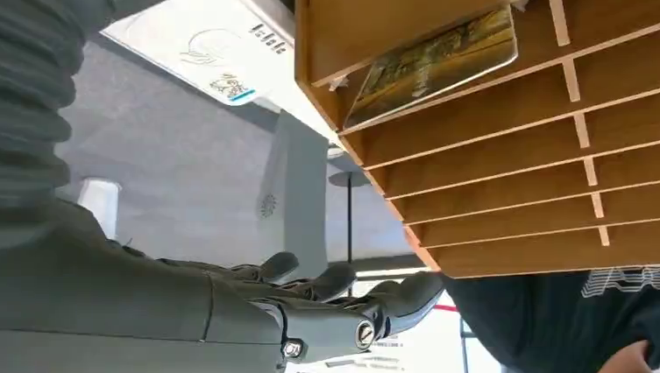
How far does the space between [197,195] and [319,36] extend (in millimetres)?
3007

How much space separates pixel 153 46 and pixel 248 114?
164.4cm

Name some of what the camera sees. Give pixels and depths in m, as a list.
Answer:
- printed symbol [205,39]: 0.201 m
- box [521,158]: 0.181 m
- printed card [433,66]: 0.124 m

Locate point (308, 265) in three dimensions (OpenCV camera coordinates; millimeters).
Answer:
(-80, 285, 1354)

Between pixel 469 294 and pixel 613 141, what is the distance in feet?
1.884

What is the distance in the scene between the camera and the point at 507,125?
165 millimetres

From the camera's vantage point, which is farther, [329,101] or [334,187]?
[334,187]

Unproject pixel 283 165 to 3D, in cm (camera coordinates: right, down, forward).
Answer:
(-17.4, -7.9, 141.4)

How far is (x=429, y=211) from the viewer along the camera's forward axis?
22.5cm

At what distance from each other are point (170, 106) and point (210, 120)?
0.200m

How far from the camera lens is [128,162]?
7.682 feet

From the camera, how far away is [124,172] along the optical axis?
2514mm

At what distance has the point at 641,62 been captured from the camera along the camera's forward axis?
14.3 cm

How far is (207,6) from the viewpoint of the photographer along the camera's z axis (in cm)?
18.0

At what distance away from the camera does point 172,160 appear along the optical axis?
2328mm

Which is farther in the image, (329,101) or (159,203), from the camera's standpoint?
(159,203)

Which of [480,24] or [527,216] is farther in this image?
[527,216]

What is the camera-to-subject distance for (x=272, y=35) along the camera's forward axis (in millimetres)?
199
